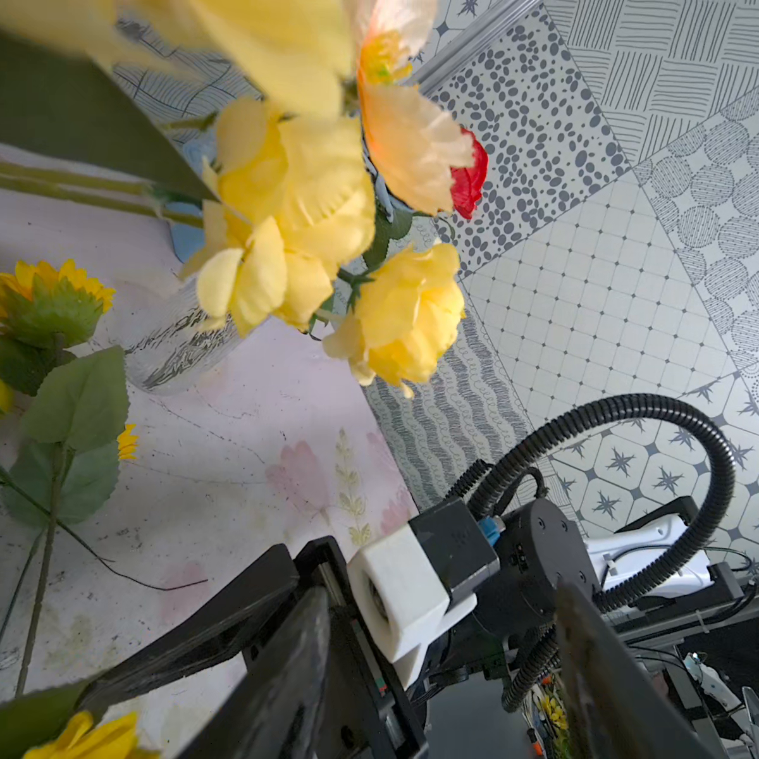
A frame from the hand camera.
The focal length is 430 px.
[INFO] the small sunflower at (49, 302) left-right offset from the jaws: Left by 326 mm
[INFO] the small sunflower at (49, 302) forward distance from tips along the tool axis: 277 mm
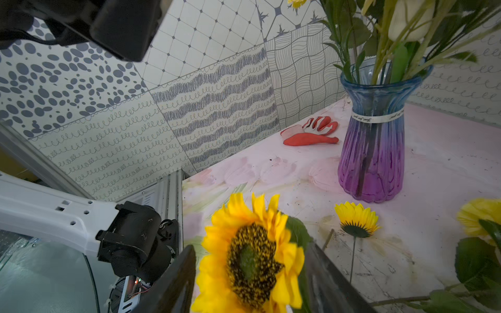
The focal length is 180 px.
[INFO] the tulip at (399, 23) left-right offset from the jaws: Right by 145 mm
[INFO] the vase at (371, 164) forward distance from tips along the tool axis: 188 mm
